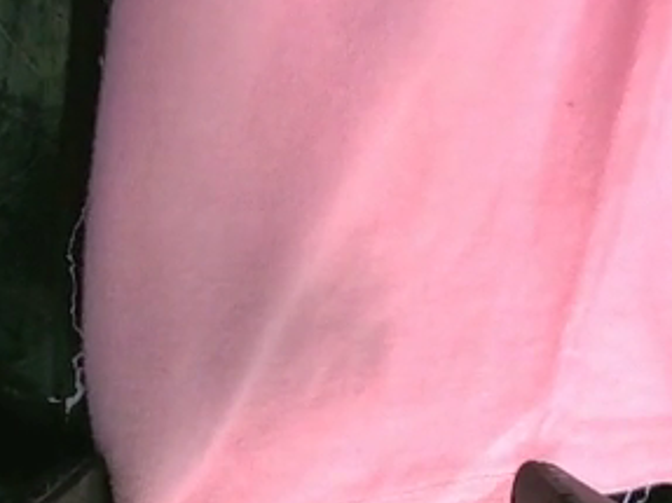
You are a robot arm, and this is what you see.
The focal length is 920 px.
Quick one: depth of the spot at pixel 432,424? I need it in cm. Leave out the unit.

18.5

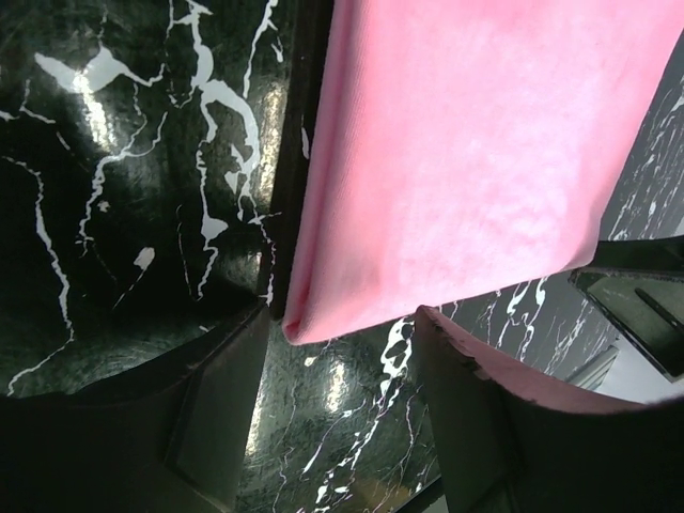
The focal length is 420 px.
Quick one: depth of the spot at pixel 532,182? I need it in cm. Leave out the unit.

20.3

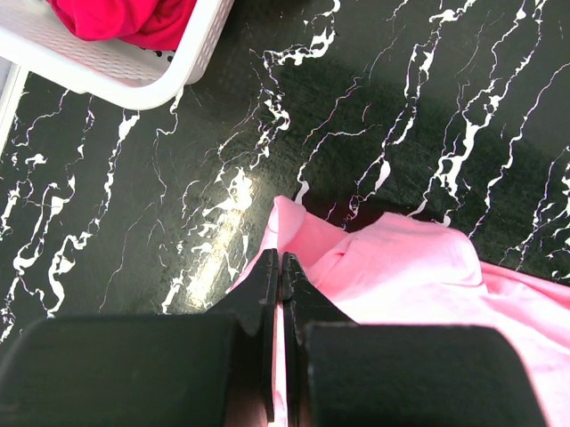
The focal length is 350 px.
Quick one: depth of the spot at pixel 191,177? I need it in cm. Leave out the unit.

32.6

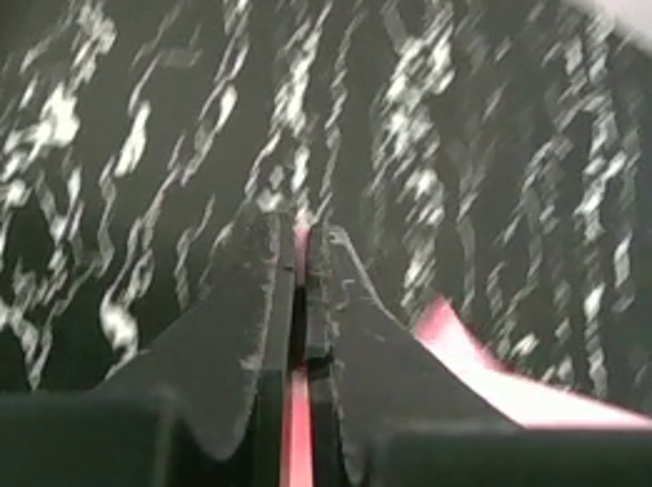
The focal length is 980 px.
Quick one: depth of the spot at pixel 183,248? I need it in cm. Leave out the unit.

64.8

